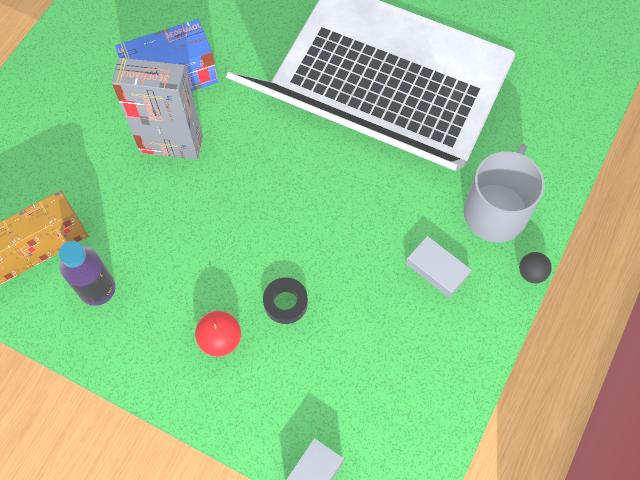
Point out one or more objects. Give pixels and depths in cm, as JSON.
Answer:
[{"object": "bottle", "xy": [86, 273], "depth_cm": 105.7}, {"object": "ball", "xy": [535, 267], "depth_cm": 112.3}]

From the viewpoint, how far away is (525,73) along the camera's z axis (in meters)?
1.290

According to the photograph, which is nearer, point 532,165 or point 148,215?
point 532,165

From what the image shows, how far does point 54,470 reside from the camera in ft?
5.835

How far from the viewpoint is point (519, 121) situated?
4.125 ft

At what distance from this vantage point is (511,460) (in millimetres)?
1785

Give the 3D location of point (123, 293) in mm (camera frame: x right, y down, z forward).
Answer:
(-268, 73, 1153)

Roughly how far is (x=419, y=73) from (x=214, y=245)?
1.334ft

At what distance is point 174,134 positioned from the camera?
1.171m

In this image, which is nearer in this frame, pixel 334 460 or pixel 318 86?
pixel 334 460

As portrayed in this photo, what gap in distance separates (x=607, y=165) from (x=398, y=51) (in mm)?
968

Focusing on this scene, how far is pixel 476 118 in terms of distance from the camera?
1245 millimetres

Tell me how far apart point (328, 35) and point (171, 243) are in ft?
1.339

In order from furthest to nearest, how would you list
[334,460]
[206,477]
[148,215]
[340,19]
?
[206,477] > [340,19] > [148,215] > [334,460]

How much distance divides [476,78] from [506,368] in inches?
17.45

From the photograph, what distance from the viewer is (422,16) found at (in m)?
1.320

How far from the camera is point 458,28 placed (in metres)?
1.323

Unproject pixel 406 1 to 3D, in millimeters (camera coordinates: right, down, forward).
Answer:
(138, -379, 1343)
